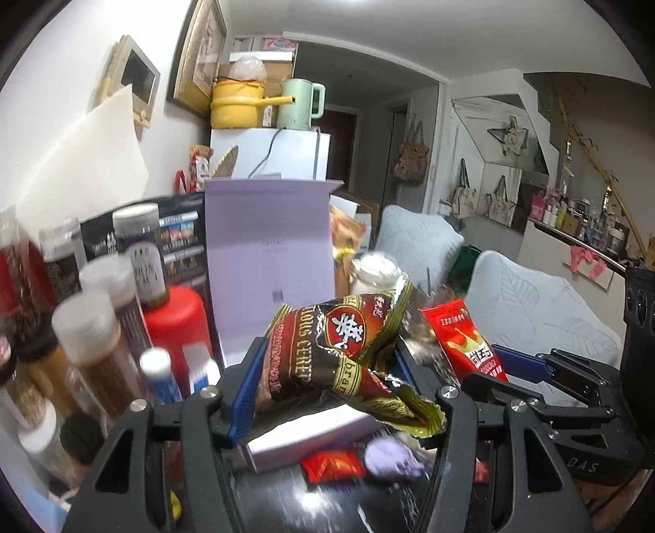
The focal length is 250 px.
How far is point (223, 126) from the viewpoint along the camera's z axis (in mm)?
825

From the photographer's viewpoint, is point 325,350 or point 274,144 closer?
point 325,350

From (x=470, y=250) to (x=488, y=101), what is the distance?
1.519 m

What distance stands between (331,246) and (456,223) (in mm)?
2034

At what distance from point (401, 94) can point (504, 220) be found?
1780 mm

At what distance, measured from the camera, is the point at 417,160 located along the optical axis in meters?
2.038

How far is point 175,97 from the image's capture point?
484 mm

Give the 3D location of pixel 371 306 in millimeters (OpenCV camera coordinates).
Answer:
(18, 11, 99)

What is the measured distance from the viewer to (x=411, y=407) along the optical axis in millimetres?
74

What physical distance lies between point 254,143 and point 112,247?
2.705 feet

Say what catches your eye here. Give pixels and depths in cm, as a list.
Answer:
- small red packet [331, 469]: 22.3 cm
- red canister [176, 323]: 25.0 cm
- crumpled brown-and-gold snack bag [339, 349]: 8.5 cm
- open lilac box [266, 262]: 40.9 cm

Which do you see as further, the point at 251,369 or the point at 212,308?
the point at 212,308

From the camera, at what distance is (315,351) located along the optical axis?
8.1cm

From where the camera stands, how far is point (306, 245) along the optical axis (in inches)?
17.28

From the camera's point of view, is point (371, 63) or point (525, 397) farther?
point (371, 63)

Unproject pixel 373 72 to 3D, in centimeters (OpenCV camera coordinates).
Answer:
(43.7, -188.1, 171.3)

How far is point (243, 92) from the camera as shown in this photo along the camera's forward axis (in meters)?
0.749

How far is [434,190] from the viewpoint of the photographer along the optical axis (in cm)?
187.5
